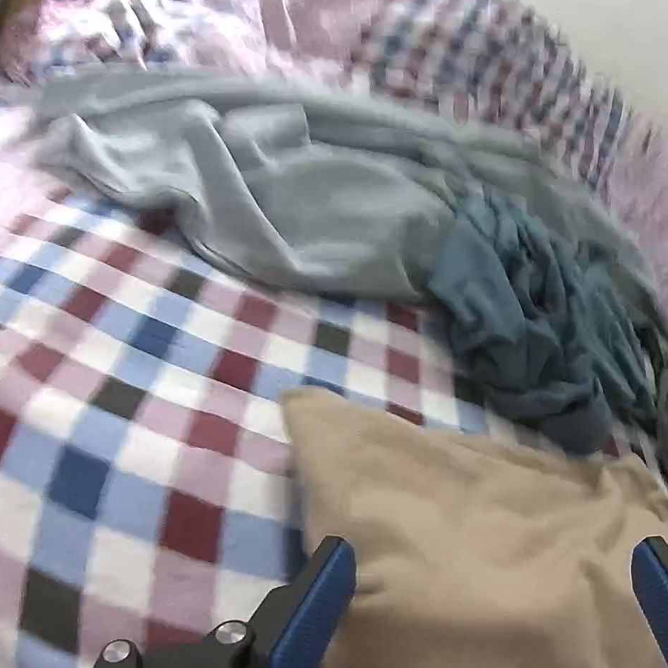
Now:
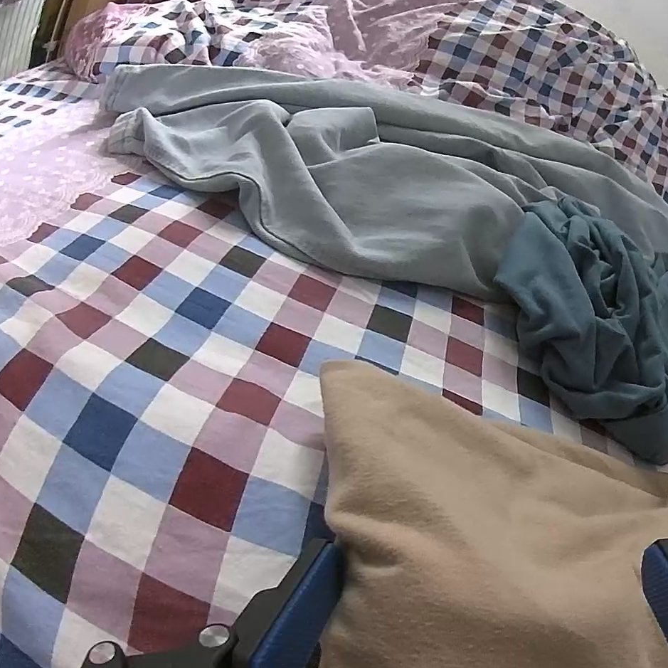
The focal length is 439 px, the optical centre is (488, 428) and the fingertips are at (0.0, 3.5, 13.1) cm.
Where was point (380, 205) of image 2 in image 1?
[315, 214]
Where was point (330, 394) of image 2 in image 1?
[295, 426]
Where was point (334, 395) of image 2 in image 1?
[299, 427]
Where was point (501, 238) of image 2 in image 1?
[433, 245]
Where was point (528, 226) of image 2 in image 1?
[459, 233]
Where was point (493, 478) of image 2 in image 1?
[448, 490]
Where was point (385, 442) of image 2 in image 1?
[351, 468]
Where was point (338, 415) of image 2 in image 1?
[306, 446]
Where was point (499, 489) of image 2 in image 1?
[454, 500]
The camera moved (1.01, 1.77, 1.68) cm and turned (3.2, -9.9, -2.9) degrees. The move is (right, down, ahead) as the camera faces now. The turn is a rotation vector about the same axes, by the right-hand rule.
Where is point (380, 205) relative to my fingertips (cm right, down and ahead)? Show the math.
Same point in image 1: (315, 214)
Lens distortion: too large to triangulate
Depth ≈ 27.5 cm
Right of the camera ≈ -7.6 cm
Down from the camera ≈ -15.8 cm
Offset = (right, down, depth) − fingertips = (-7.6, -15.8, 27.5) − (0.0, 3.5, 13.1) = (-7.6, -19.3, 14.4) cm
Between the fingers? no
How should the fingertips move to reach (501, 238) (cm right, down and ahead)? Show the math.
Same point in image 1: (433, 245)
Lens distortion: small
Corrected for the turn = (433, 245) rotated by (-3.2, 9.9, 2.9) degrees = (518, 273)
Shift in y = 273 − 238 = 35 px
Pixels from centre = 273 − 428 = -155 px
Depth = (focal length × move down − pixels from centre × move ahead) ÷ shift = (439 × 1.77 − (-155) × 1.68) ÷ 35 = (777.03 − (-260.4)) ÷ 35 = 1037.43 ÷ 35 = 29.6 cm
Right of the camera ≈ 0.9 cm
Down from the camera ≈ -13.8 cm
Offset = (right, down, depth) − fingertips = (0.9, -13.8, 29.6) − (0.0, 3.5, 13.1) = (0.9, -17.3, 16.5) cm
Between the fingers? no
